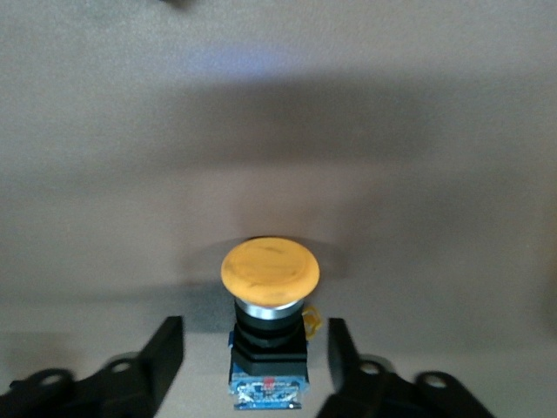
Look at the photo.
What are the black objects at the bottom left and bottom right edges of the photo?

They are the two fingers of a gripper.

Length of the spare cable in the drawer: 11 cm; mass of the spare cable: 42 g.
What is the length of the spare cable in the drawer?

11 cm

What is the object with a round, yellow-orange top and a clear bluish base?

A mushroom-capped push-button

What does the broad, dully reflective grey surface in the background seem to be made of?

Metal

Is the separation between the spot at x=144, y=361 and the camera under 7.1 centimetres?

No

